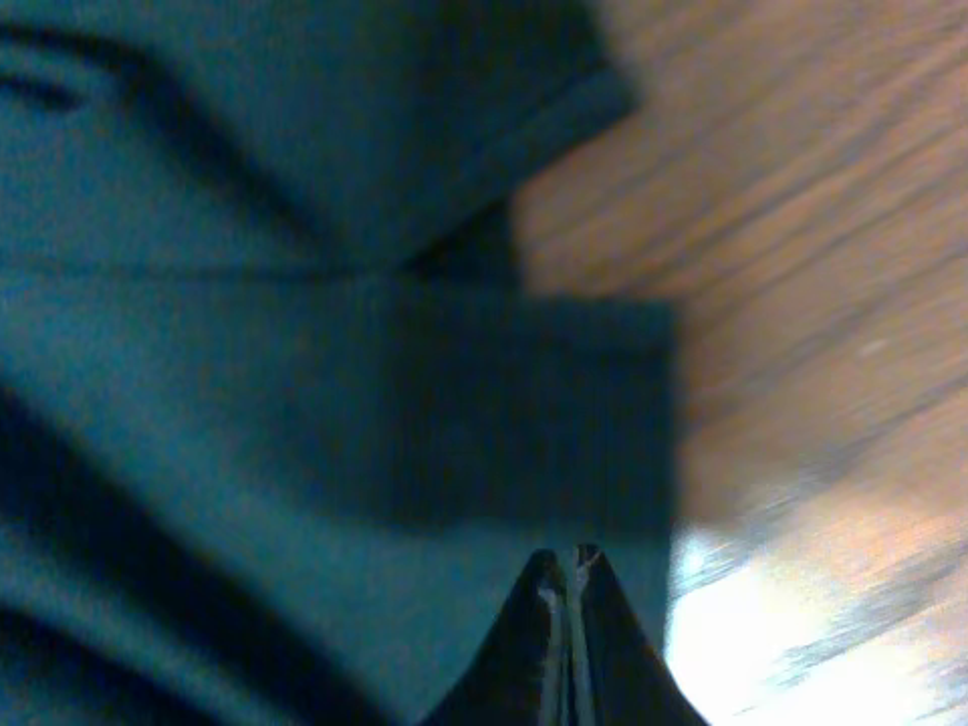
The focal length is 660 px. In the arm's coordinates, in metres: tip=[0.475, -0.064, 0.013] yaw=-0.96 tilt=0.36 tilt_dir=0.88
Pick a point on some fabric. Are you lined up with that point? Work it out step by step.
Fabric: pixel (275, 432)
Where the gripper would land: (578, 546)
Offset right in the image ~ -0.054 m
Offset up in the image ~ 0.020 m
Image right, in the arm's axes = (cos(yaw), sin(yaw)) = (cos(-0.96), sin(-0.96)) = (0.574, -0.819)
Image up, in the arm's axes = (-sin(yaw), cos(yaw)) = (0.819, 0.574)
Move = offset right * image right + offset up * image up = -0.054 * (0.574, -0.819) + 0.020 * (0.819, 0.574) = (-0.015, 0.056) m
New position = tip + move = (0.475, -0.064) + (-0.015, 0.056) = (0.460, -0.008) m
Length of the move = sqrt((-0.015)**2 + 0.056**2) = 0.058 m
Lined up (within 0.02 m)? 0.058 >= 0.02, so no
